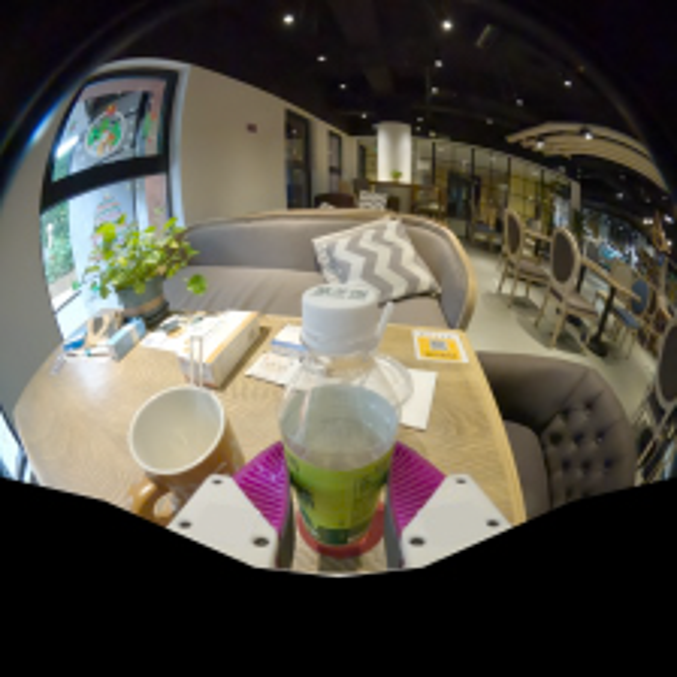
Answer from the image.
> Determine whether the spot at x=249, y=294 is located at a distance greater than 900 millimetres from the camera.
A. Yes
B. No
A.
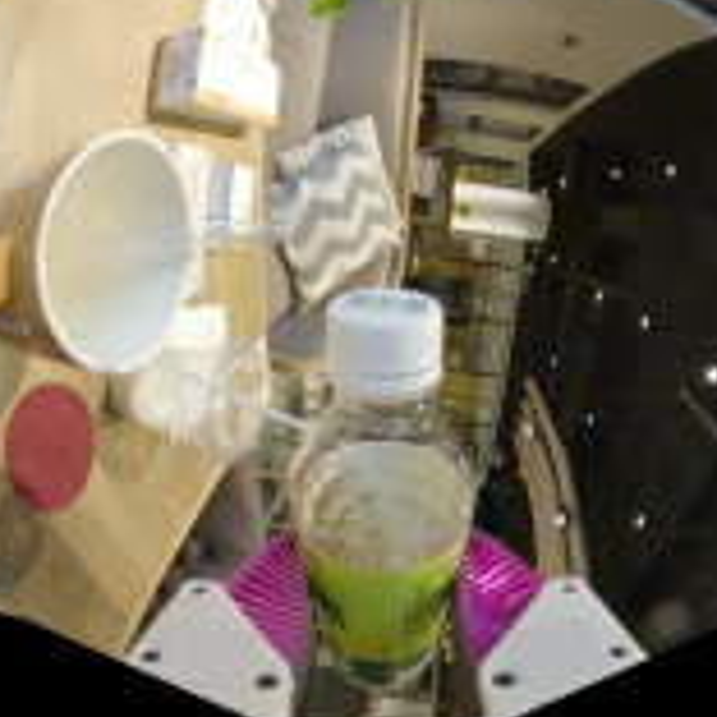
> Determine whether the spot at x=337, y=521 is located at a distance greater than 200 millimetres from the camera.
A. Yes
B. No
B.
